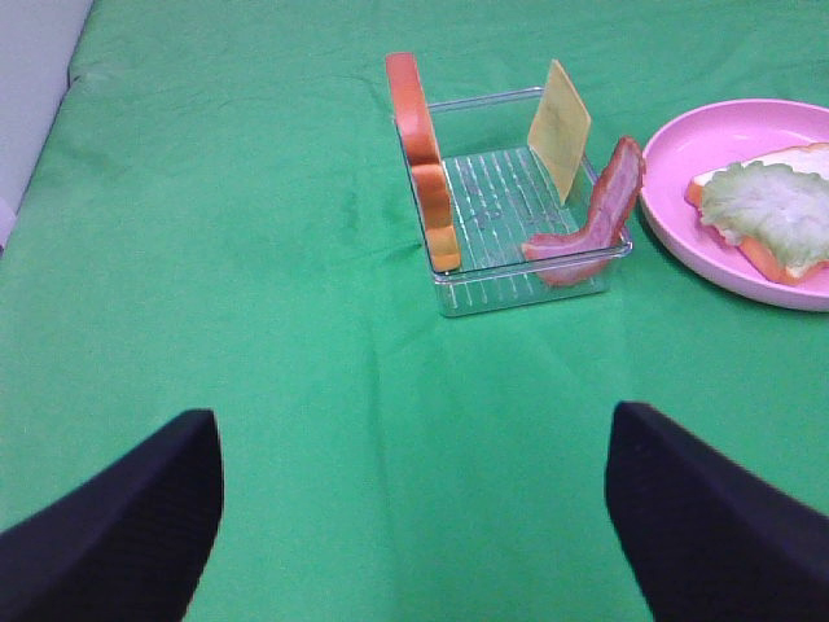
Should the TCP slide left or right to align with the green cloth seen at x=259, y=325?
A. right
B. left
B
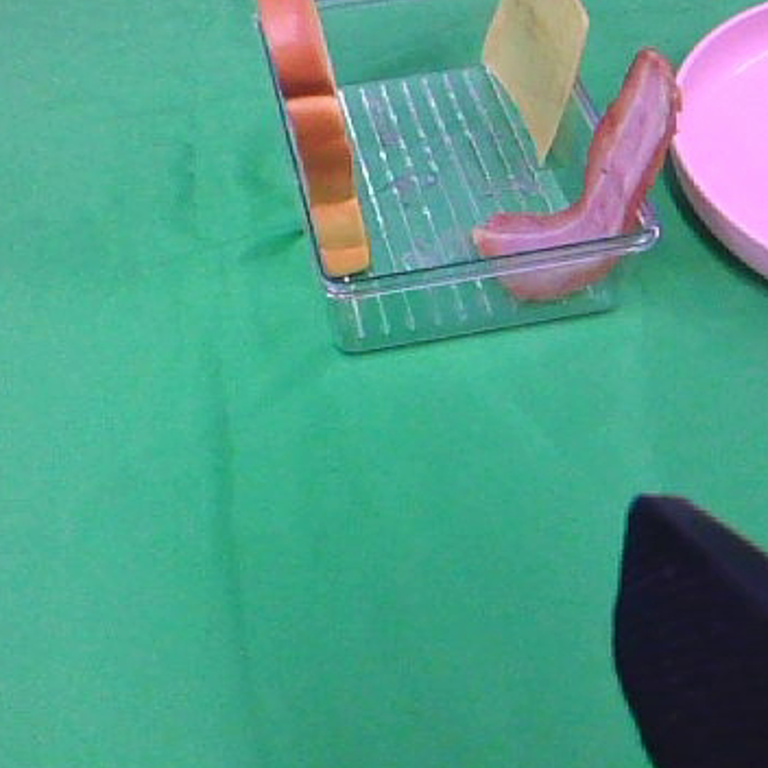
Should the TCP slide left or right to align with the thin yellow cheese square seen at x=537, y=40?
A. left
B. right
B
